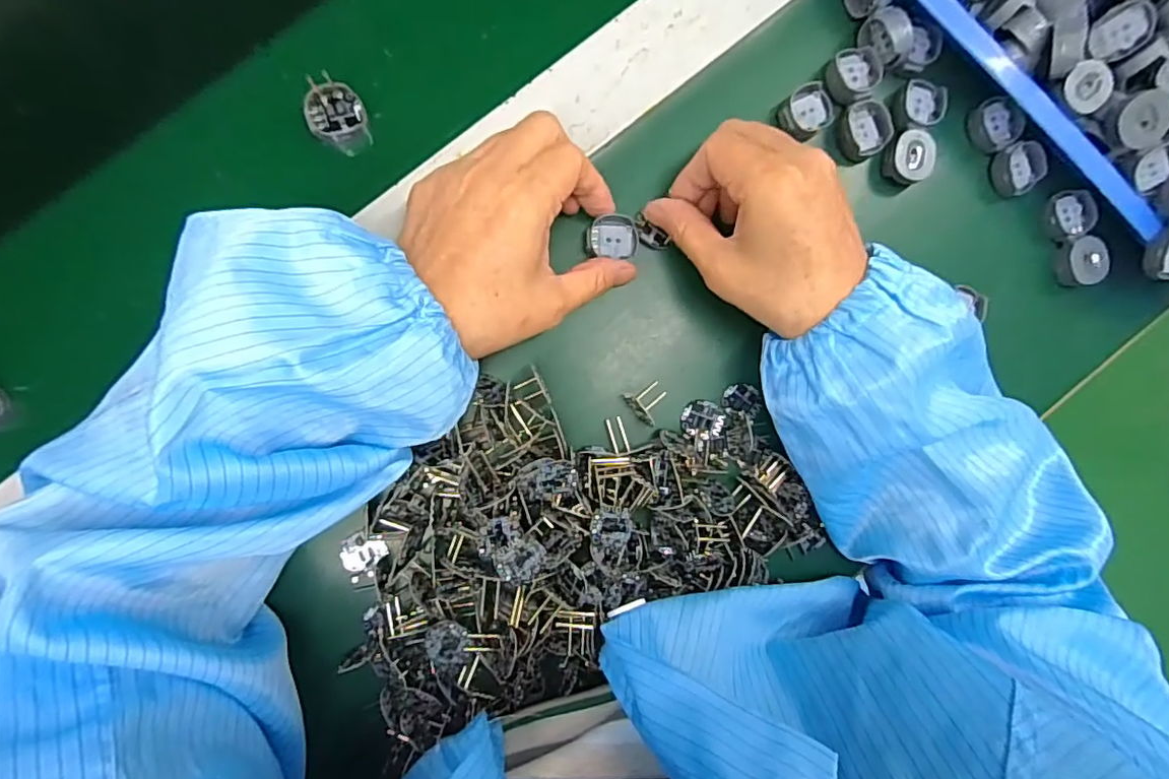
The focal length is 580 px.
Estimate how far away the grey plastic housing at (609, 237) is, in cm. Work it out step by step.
Edges: (585, 237), (639, 237)
Actual size ≈ 2.9 cm
Size in pixels = 639 - 585 = 54 px
Distance from the camera = focal length × actual size / size in pixels = 580 × 2.9 / 54 = 31.1 cm
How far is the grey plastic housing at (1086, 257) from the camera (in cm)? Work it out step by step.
Edges: (1054, 262), (1111, 262)
Actual size ≈ 3.5 cm
Size in pixels = 1111 - 1054 = 57 px
Distance from the camera = focal length × actual size / size in pixels = 580 × 3.5 / 57 = 35.6 cm
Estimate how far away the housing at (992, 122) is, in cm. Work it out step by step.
Edges: (970, 142), (1020, 109)
Actual size ≈ 3.5 cm
Size in pixels = √((1020 - 970)² + (142 - 109)²) = 60 px
Distance from the camera = focal length × actual size / size in pixels = 580 × 3.5 / 60 = 33.8 cm
